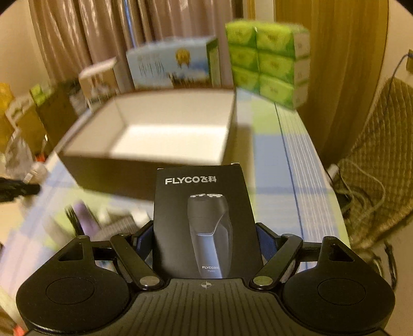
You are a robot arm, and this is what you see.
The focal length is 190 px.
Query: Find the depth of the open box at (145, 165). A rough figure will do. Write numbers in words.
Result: Two hundred sixty-nine millimetres
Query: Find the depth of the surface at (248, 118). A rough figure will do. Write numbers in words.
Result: Five hundred three millimetres
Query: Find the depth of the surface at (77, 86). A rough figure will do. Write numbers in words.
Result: One thousand one hundred sixty-three millimetres
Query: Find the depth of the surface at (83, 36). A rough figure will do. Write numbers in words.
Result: Nine hundred seventy-eight millimetres
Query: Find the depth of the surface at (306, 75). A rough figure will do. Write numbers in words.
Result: Four hundred fifty-three millimetres
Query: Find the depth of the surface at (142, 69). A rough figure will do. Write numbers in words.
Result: Five hundred twenty-two millimetres
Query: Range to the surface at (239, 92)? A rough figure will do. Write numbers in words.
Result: Six hundred thirteen millimetres
